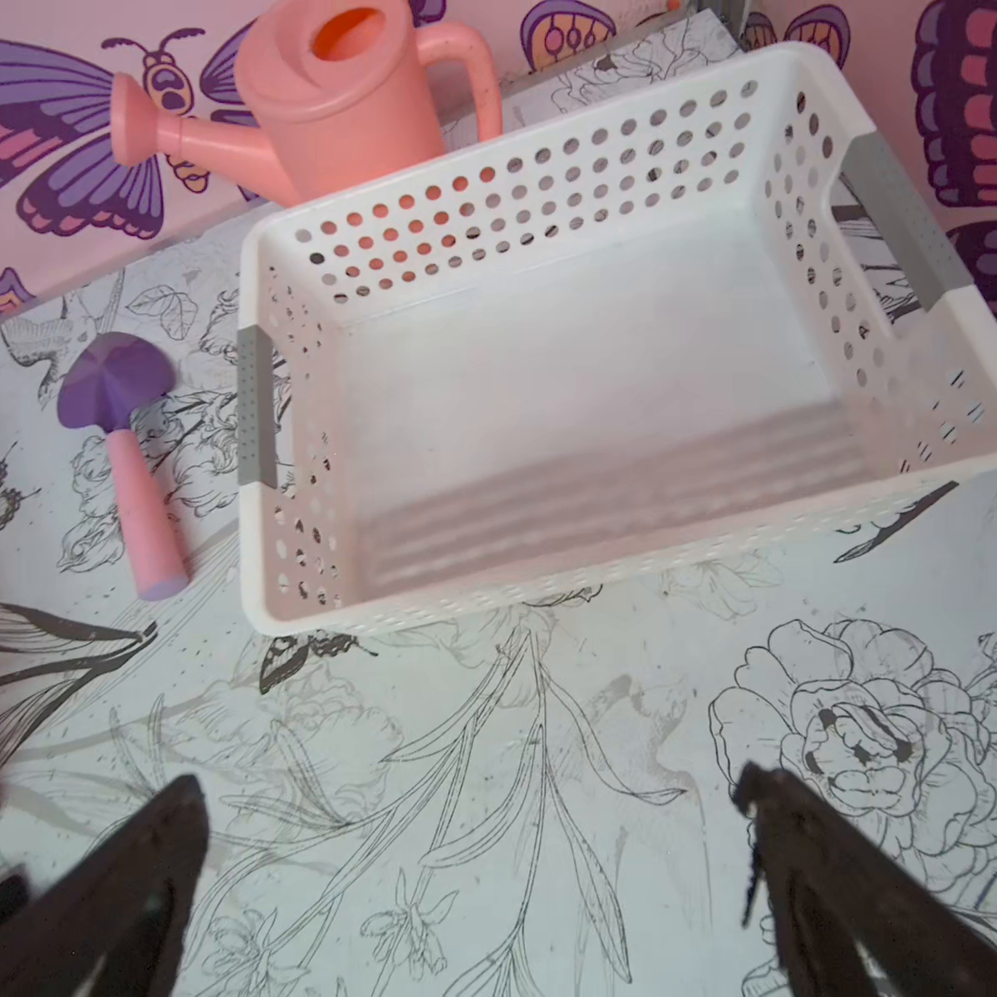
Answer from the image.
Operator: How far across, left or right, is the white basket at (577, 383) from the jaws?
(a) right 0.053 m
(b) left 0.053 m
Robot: a
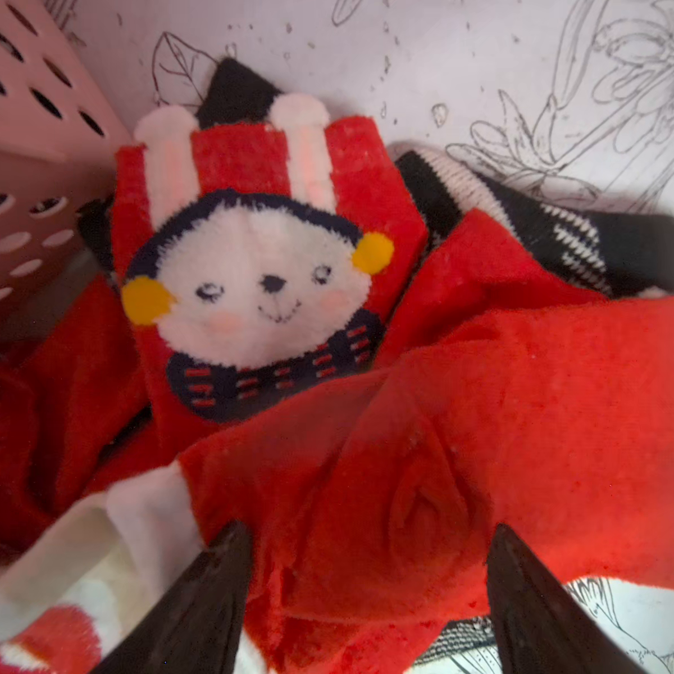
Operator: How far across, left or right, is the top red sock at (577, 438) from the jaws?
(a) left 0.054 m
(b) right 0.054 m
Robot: b
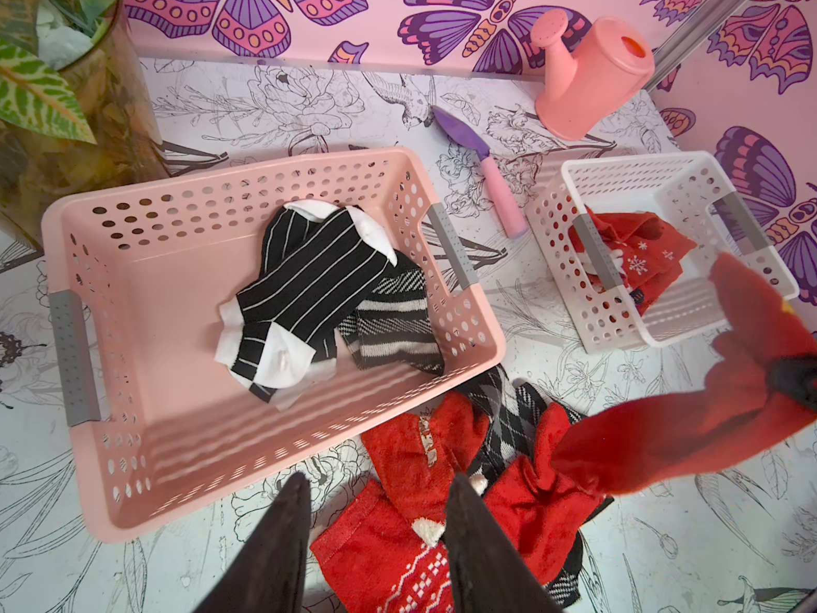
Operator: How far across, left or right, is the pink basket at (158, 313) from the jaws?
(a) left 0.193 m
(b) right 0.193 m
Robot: a
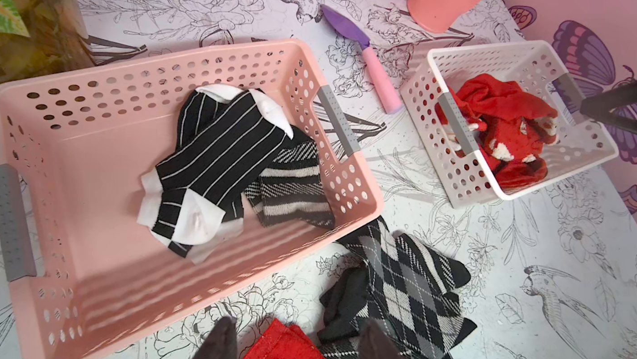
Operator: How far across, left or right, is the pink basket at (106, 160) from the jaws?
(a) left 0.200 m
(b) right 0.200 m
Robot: a
